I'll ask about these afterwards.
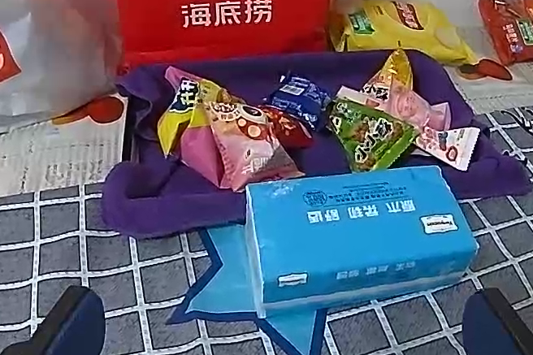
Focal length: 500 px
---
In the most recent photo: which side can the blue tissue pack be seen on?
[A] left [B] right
B
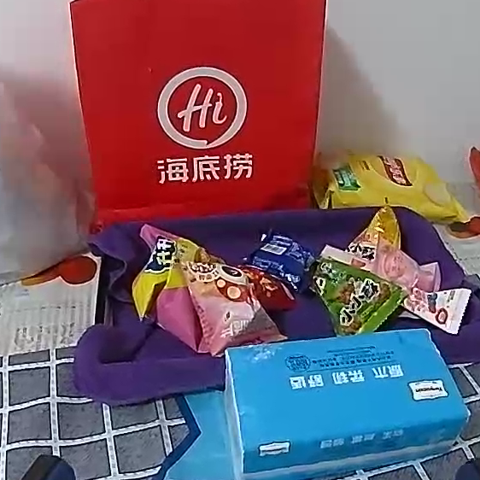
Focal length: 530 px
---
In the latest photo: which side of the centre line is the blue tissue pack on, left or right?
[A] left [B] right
B
